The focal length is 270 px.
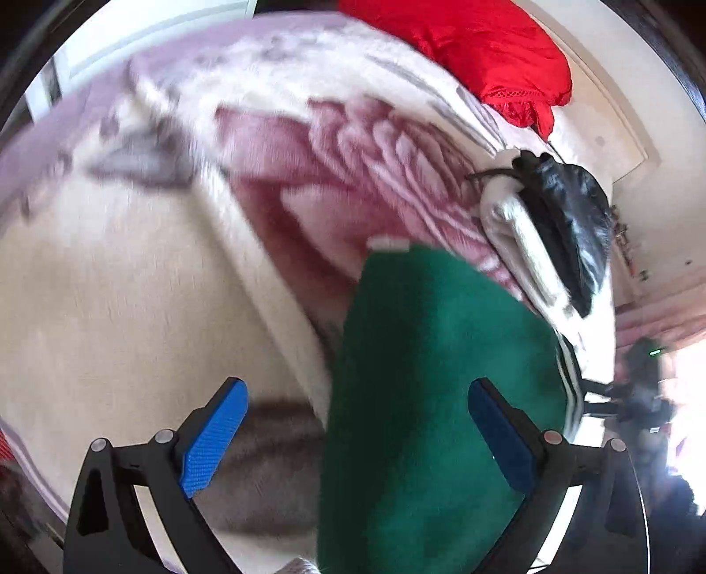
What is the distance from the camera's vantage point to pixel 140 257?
0.599 ft

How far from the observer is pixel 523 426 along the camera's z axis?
0.07 metres

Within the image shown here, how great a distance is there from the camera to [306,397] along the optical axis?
0.682ft

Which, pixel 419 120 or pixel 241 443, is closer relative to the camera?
pixel 241 443

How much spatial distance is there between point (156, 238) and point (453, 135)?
1.656ft

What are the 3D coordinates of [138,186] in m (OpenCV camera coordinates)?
(-0.219, -0.116, 0.196)

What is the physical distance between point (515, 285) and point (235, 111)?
0.47m

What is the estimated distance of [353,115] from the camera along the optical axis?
0.33 m

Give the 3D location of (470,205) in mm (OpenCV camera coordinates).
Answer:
(179, -145, 373)

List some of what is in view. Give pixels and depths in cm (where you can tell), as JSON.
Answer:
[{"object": "green garment", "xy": [441, 397]}, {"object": "floral blanket", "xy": [132, 287], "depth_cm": 17.4}]

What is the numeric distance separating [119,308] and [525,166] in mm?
481

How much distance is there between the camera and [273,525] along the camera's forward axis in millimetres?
165

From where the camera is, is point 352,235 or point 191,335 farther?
point 352,235

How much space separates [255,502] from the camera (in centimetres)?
16.7

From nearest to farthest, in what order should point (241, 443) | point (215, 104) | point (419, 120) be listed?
point (241, 443) < point (215, 104) < point (419, 120)

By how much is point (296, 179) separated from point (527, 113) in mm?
888

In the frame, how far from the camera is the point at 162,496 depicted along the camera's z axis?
0.04 m

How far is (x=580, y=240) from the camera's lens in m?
0.28
